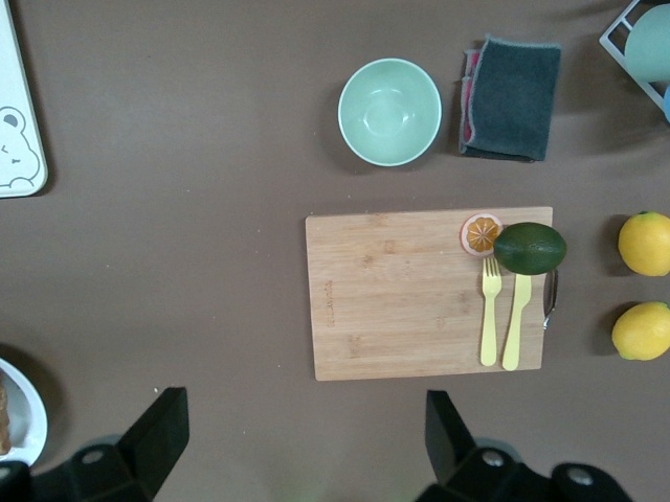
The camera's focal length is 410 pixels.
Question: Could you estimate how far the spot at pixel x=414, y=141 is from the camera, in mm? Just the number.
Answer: 495

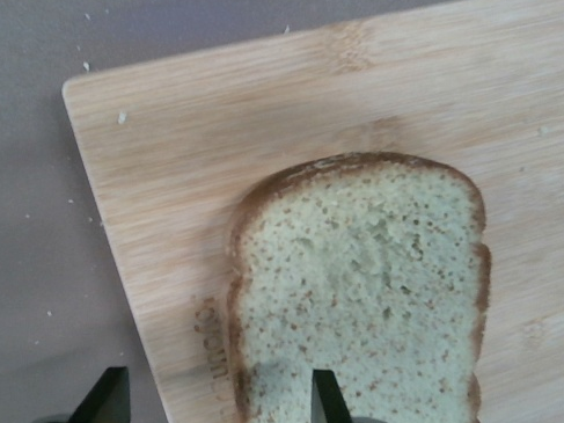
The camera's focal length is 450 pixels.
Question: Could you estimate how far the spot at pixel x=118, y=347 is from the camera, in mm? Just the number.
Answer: 181

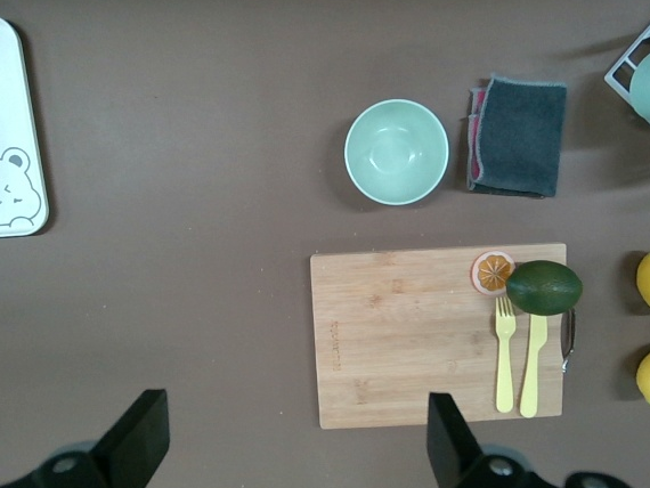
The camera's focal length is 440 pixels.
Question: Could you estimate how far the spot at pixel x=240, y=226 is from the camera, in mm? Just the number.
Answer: 574

